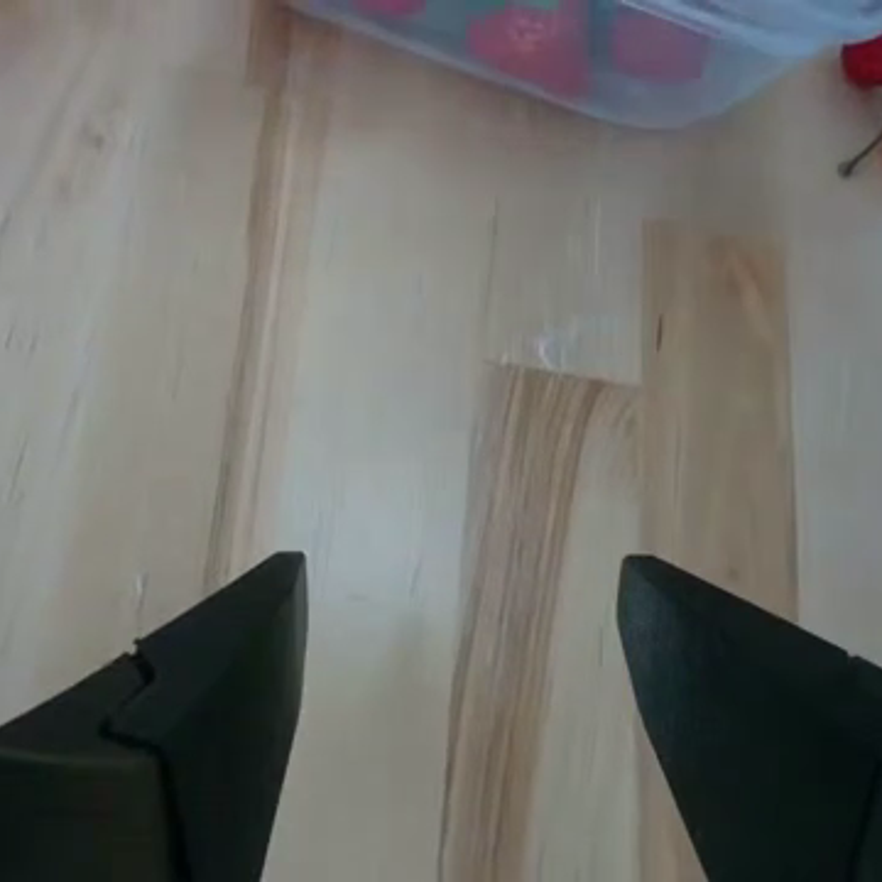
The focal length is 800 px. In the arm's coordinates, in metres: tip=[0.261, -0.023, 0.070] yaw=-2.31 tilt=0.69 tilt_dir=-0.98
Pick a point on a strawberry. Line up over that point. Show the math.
Strawberry: at (542, 52)
Spot straight below the gripper: (379, 632)
Error right in the image ≈ 0.035 m
Error up in the image ≈ 0.139 m
Image right, in the arm's axes = (cos(yaw), sin(yaw)) = (cos(-2.31), sin(-2.31)) = (-0.674, -0.739)
Image up, in the arm's axes = (-sin(yaw), cos(yaw)) = (0.739, -0.674)
Move = error right × image right + error up × image up = 0.035 × (-0.674, -0.739) + 0.139 × (0.739, -0.674) = (0.079, -0.120) m
New position = tip + move = (0.261, -0.023) + (0.079, -0.120) = (0.340, -0.143) m
Distance to move = √(0.079² + (-0.120)²) = 0.144 m
Lined up before moving (within 0.02 m)? 0.144 ≥ 0.02, so no
